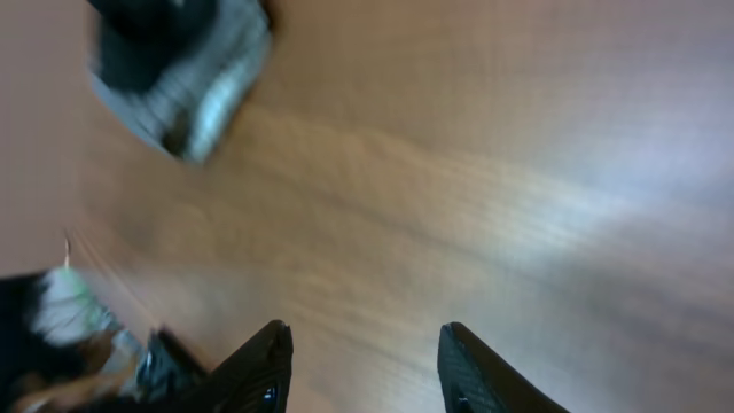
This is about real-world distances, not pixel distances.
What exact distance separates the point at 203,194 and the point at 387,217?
12.11 inches

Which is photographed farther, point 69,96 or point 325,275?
point 69,96

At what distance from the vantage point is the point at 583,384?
268mm

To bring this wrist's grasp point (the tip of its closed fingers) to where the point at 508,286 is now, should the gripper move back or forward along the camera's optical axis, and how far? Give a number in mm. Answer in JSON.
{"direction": "forward", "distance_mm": 205}

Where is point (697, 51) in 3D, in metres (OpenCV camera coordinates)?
(0.217, -0.100, 0.240)

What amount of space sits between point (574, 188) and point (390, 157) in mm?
162

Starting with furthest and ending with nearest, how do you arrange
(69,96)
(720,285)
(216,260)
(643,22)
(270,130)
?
(69,96) → (216,260) → (270,130) → (643,22) → (720,285)

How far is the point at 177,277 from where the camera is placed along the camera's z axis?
1.858ft

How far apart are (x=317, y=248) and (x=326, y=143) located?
116 mm

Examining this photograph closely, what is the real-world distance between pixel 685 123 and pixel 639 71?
0.046m

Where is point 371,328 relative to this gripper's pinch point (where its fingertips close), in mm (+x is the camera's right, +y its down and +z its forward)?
(7, 88, 276)

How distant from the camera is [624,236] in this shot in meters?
0.258

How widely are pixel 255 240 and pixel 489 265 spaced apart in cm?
29.1

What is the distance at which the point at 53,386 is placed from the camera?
5.313 ft

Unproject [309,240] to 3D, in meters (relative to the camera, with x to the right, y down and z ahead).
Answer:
(-0.061, 0.040, 0.420)

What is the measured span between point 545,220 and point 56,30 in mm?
885

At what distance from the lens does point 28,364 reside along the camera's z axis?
1.590 m

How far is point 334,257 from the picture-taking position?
400 millimetres

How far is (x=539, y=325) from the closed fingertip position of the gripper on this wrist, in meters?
0.242

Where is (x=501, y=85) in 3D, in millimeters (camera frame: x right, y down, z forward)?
(115, -99, 308)

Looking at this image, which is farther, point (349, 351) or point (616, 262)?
point (349, 351)

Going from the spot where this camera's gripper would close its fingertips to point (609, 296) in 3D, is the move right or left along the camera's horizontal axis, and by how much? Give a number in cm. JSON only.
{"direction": "right", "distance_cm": 17.4}

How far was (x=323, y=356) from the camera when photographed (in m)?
0.402

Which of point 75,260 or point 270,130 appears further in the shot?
point 75,260

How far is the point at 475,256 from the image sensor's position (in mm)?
316

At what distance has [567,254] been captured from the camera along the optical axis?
277 mm

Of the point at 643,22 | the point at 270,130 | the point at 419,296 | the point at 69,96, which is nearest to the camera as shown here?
the point at 643,22
